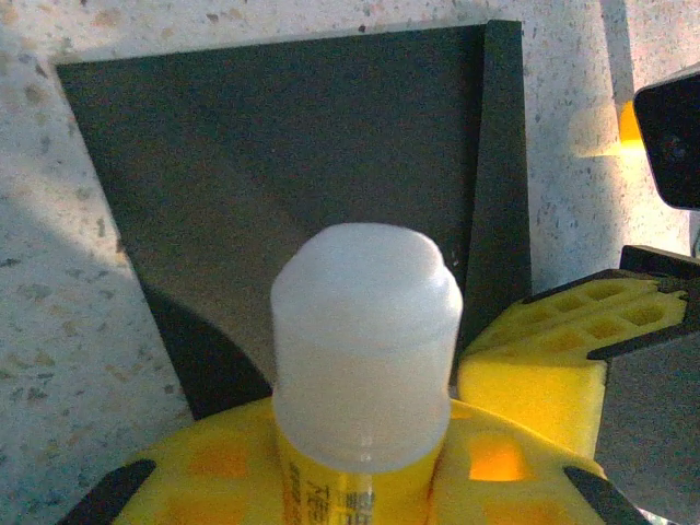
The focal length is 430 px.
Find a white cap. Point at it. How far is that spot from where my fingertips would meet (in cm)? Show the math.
Where the fingertips would meet: at (355, 418), depth ≈ 9.3 cm
White cap: at (368, 298), depth ≈ 4.4 cm
Forward = object depth - fingertip depth = 4.4 - 9.3 = -4.9 cm
Right of the fingertips ≈ 0.1 cm
Down from the fingertips ≈ -3.0 cm
Straight-line distance = sqrt(forward^2 + right^2 + down^2) = sqrt((-4.9)^2 + 0.1^2 + (-3.0)^2) = 5.7 cm
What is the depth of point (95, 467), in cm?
7.1
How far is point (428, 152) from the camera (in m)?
0.115
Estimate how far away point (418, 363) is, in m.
0.046
